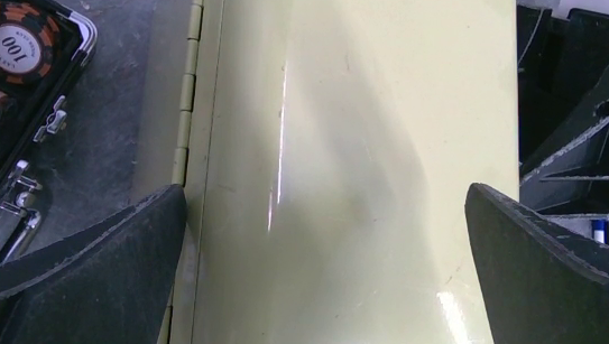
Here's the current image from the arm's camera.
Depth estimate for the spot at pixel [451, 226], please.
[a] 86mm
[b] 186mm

b

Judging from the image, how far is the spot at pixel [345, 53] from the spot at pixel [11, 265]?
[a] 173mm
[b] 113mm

b

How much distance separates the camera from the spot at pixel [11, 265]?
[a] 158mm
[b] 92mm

b

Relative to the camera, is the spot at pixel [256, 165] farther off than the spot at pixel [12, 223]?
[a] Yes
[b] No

b

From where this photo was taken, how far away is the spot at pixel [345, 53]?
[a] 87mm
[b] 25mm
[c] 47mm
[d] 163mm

d

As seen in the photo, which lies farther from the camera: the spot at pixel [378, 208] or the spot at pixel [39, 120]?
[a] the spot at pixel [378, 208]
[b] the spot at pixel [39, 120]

b

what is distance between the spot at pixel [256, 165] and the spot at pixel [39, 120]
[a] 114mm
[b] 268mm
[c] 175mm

c

